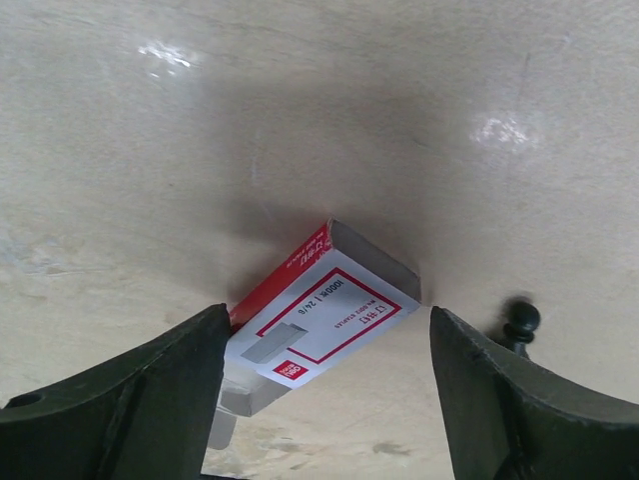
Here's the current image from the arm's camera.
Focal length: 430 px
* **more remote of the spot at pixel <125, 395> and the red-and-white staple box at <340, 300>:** The red-and-white staple box at <340, 300>.
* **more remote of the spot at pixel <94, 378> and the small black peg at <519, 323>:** The small black peg at <519, 323>.
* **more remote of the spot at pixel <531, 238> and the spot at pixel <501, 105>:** The spot at pixel <531, 238>.
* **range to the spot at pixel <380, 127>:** 11 centimeters.
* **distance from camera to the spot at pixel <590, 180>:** 11 centimeters.
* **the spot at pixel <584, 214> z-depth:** 12 centimeters.
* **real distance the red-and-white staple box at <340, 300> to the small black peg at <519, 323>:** 6 centimeters.
